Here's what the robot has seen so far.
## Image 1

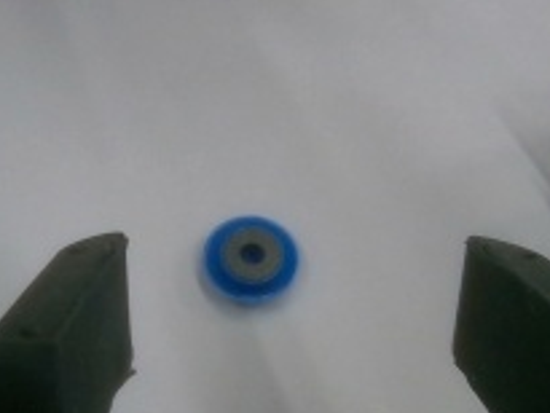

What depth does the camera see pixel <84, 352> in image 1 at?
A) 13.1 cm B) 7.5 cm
B)
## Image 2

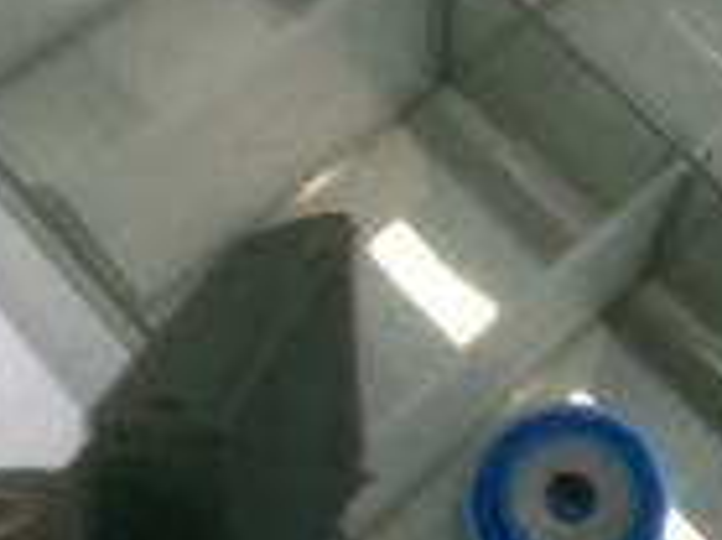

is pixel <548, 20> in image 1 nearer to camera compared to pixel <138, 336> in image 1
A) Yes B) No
B)
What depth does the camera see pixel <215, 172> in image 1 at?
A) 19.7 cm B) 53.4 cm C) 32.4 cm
A)
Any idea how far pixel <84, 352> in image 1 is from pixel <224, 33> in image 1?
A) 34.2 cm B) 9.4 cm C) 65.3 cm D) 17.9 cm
D)
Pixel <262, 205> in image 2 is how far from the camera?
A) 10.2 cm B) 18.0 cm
B)
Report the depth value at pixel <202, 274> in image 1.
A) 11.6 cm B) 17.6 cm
B)
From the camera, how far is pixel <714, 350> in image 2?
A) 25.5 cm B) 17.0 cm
B)
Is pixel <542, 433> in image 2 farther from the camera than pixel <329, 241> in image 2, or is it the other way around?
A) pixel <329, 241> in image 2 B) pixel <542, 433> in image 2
B)
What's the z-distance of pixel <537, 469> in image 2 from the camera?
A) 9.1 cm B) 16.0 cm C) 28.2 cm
B)
